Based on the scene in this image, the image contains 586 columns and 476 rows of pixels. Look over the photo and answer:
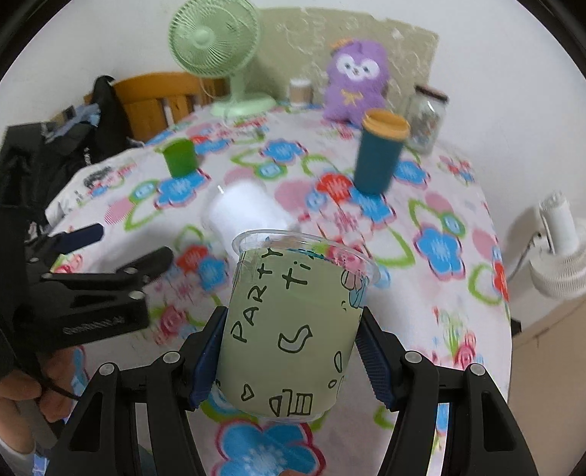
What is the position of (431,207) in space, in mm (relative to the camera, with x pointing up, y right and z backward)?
(48, 208, -306)

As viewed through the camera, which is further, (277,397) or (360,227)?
(360,227)

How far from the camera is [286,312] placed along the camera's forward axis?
0.259 ft

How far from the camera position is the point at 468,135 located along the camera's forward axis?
438 mm

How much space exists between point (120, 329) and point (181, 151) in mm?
321

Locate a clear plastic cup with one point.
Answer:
(290, 327)

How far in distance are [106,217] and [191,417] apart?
1.006ft

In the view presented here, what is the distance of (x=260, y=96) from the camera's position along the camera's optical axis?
540 mm

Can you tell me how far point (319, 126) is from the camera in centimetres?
46.3

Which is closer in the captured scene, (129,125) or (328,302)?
(328,302)

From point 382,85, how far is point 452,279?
16.75 inches

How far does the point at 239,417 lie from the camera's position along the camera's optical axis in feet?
0.456

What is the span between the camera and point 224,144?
15.78 inches

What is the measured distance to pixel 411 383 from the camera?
0.059 metres

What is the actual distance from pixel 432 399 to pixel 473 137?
65.7cm

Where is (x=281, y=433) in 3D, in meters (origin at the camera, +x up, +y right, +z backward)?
(-0.149, -0.009, -0.132)

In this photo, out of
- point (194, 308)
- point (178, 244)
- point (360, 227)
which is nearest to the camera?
point (194, 308)

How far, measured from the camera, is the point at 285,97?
57.8 centimetres
